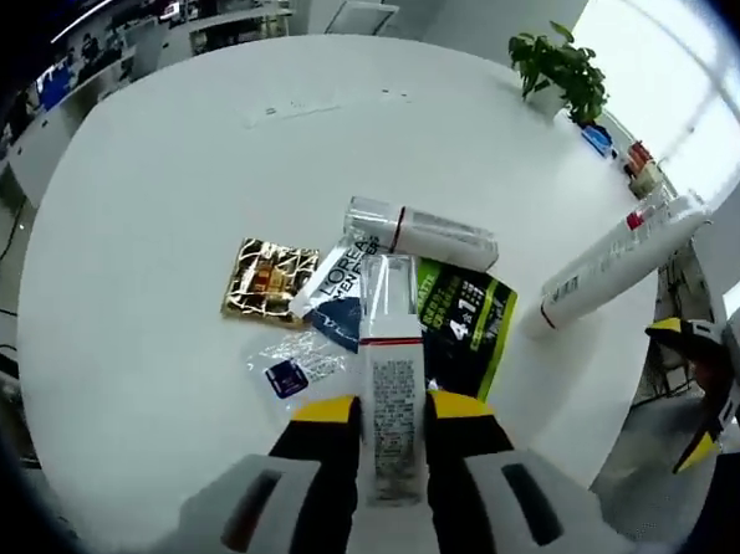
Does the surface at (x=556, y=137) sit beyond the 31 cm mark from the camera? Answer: Yes.
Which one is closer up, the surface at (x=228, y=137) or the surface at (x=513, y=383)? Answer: surface at (x=513, y=383)
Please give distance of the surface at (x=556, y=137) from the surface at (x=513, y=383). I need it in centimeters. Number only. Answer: 69.2
